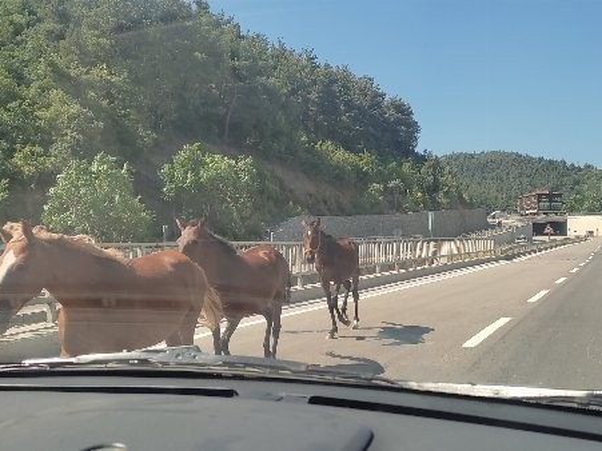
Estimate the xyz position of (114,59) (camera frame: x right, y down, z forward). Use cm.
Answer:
(-1063, -945, 4531)

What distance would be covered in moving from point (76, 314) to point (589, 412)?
13.8 ft

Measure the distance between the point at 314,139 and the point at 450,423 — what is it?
76.4m

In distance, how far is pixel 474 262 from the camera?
4073 centimetres

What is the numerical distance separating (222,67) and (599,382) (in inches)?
1942

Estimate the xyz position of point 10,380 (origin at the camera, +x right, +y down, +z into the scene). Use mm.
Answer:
(-1346, 719, 3687)

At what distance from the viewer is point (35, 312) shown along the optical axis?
41.3ft

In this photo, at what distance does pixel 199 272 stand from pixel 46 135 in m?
30.2

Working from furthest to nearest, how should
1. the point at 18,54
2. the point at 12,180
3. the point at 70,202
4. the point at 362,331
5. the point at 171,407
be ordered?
the point at 18,54
the point at 12,180
the point at 70,202
the point at 362,331
the point at 171,407

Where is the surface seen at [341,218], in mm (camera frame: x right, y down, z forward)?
(3230, -591, 64179)

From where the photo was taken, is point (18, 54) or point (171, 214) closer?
point (171, 214)

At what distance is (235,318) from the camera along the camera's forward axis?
361 inches

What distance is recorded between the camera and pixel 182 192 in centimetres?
3276

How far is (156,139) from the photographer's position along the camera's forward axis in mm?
46678

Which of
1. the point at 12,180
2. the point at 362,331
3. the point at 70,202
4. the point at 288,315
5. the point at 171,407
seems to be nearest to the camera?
the point at 171,407

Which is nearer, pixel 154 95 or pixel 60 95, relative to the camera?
pixel 60 95

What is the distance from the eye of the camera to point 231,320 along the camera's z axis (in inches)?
361

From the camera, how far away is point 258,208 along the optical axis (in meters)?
41.2

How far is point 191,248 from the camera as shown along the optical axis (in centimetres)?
834

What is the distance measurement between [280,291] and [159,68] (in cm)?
3990

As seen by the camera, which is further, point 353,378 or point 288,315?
point 288,315

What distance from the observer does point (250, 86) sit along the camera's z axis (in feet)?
198

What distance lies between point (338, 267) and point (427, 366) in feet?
15.8
